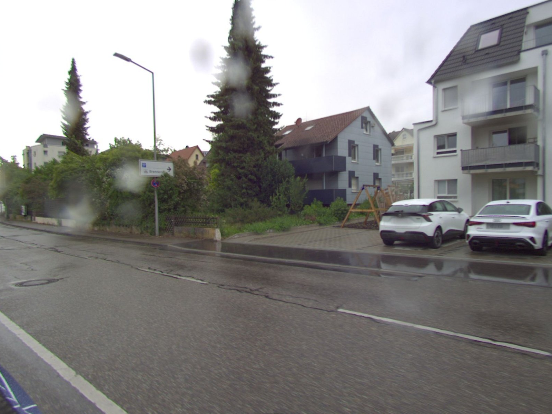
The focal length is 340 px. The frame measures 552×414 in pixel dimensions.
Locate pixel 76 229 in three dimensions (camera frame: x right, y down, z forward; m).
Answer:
(-15.37, 1.66, 26.41)

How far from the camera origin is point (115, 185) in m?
21.4

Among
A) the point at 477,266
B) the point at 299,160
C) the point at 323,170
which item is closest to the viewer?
the point at 477,266

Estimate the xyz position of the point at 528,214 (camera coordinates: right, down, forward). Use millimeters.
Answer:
(6297, 188, 8624)

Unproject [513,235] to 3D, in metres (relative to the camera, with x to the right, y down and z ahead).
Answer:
(5.96, 0.70, 8.67)

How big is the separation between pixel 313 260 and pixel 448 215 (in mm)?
4993

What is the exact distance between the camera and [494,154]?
726 inches

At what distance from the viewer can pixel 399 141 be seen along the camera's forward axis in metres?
58.9

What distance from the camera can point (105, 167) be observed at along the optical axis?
24.9 metres

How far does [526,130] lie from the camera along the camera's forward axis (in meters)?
19.6

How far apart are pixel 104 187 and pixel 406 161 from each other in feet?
154

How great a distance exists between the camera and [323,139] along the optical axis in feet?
94.8

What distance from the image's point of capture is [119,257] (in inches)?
445

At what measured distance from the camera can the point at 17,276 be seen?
26.8ft

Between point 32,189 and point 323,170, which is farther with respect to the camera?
point 32,189

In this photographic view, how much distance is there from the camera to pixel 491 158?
18550 mm

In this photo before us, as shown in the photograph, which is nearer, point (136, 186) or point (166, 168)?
point (166, 168)

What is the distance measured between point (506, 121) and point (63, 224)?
32.8 m

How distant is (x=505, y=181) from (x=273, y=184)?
14118 mm

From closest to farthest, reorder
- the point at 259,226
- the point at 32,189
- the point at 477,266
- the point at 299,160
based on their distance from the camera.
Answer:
the point at 477,266 < the point at 259,226 < the point at 299,160 < the point at 32,189

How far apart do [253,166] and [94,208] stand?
11202mm

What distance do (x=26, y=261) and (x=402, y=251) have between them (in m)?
11.8

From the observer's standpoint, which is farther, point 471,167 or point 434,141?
point 434,141
